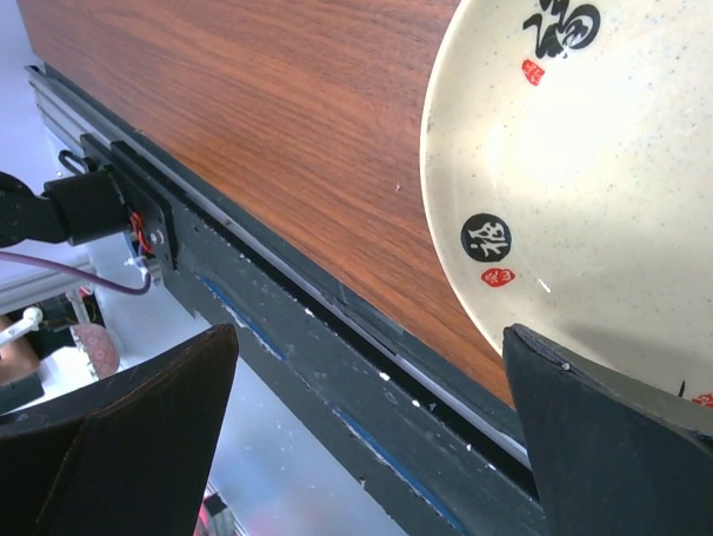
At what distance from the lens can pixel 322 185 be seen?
9.24 inches

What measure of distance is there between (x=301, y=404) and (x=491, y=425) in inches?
6.61

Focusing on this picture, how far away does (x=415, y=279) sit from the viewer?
0.21m

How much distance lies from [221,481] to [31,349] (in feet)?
4.09

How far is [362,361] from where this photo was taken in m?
0.26

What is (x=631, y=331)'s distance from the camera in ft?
0.45

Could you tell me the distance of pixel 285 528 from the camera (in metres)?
0.50

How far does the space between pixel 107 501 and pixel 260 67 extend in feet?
0.70

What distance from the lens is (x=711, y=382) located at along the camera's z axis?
124 mm

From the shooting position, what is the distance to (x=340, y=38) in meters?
0.19

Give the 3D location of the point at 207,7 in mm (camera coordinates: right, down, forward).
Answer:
(-81, -142, 255)

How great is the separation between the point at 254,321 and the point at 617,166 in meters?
0.28

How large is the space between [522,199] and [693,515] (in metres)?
0.11

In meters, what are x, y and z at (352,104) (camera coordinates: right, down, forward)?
(-0.002, -0.070, 0.198)

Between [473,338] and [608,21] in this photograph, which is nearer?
[608,21]

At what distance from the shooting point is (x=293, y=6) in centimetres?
20.4

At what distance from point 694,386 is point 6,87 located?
0.77 meters

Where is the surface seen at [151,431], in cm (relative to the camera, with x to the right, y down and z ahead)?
(-4.1, 3.3, 9.3)

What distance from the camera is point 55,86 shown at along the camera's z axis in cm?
55.3

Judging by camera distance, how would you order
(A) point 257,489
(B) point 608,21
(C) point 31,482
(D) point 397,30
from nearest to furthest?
(C) point 31,482 → (B) point 608,21 → (D) point 397,30 → (A) point 257,489

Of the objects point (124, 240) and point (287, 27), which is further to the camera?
point (124, 240)

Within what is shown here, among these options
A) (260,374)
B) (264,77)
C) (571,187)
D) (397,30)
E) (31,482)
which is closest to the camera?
(31,482)
